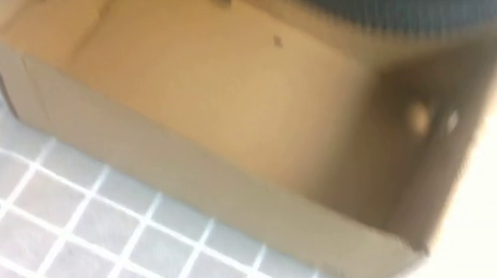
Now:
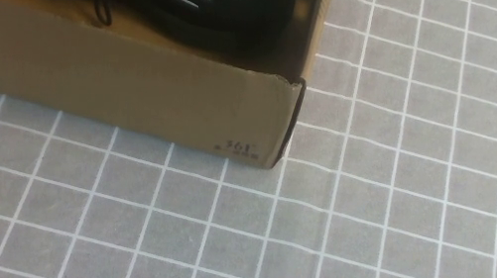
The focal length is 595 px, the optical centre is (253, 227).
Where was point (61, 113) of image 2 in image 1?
[160, 193]
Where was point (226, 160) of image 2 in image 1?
[316, 270]
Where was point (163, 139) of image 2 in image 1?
[256, 240]
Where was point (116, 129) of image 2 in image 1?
[211, 221]
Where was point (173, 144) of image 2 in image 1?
[264, 247]
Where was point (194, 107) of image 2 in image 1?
[301, 232]
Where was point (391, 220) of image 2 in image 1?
out of view
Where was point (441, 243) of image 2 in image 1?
out of view
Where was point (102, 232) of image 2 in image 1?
out of view
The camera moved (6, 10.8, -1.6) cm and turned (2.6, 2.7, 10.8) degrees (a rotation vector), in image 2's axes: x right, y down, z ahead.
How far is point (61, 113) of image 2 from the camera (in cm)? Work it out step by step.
Same point in image 1: (160, 193)
Lens distortion: small
Without the rotation = (160, 193) rotated by (-2.6, -2.7, -10.8) degrees = (129, 241)
Disparity in y = 241 - 113 = 128 px
Pixels from centre = 241 - 227 = 14 px
Depth = (focal length * move down - pixels from centre * move ahead) / disparity = (595 * 10.8 - 14 * (-1.6)) / 128 = (6426 - (-22.4)) / 128 = 6448.4 / 128 = 50.4 cm
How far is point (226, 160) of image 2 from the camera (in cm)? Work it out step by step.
Same point in image 1: (316, 270)
Lens distortion: small
Without the rotation = (316, 270) rotated by (-2.6, -2.7, -10.8) degrees = (298, 287)
Disparity in y = 287 - 160 = 127 px
Pixels from centre = 287 - 227 = 60 px
Depth = (focal length * move down - pixels from centre * move ahead) / disparity = (595 * 10.8 - 60 * (-1.6)) / 127 = (6426 - (-96)) / 127 = 6522 / 127 = 51.4 cm
